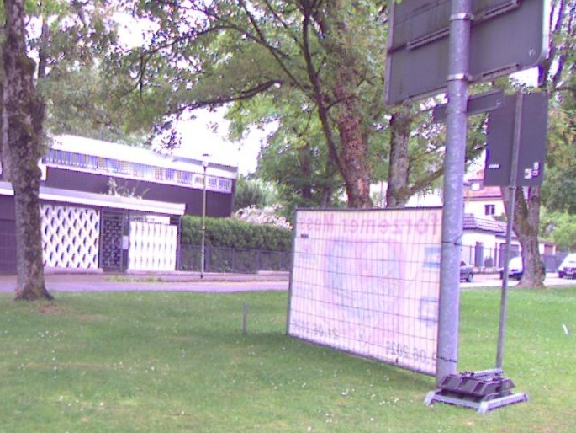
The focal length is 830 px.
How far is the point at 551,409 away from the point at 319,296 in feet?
12.4

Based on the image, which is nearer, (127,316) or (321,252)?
(321,252)

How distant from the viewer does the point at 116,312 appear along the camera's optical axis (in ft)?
43.0

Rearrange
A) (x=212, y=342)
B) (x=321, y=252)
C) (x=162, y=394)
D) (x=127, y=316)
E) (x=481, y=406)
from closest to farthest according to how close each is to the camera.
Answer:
(x=162, y=394)
(x=481, y=406)
(x=212, y=342)
(x=321, y=252)
(x=127, y=316)

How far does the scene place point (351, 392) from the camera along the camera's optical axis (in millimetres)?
8082

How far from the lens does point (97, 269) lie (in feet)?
110

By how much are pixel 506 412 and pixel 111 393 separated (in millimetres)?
3473

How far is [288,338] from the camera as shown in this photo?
1164 centimetres

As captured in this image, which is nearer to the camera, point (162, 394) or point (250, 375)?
point (162, 394)

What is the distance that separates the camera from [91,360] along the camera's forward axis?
28.5 feet

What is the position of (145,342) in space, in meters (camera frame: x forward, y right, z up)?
(10.16, -1.74, -1.49)

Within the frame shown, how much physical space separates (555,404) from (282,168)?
139 feet

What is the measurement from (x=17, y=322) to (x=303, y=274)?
4.10 meters

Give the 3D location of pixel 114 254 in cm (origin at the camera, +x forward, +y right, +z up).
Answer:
(4027, -841, -176)

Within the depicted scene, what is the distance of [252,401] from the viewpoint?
7444 mm

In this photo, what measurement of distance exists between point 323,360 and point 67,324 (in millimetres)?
3776

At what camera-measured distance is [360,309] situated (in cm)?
1094

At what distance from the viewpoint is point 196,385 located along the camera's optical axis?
7.94m

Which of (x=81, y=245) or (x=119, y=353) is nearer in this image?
(x=119, y=353)

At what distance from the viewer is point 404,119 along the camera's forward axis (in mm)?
17082

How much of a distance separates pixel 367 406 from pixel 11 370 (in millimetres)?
3250

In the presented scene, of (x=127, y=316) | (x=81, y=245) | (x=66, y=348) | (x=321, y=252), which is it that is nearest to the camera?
(x=66, y=348)

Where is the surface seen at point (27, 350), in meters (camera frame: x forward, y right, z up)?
(8.94, -2.88, -1.43)
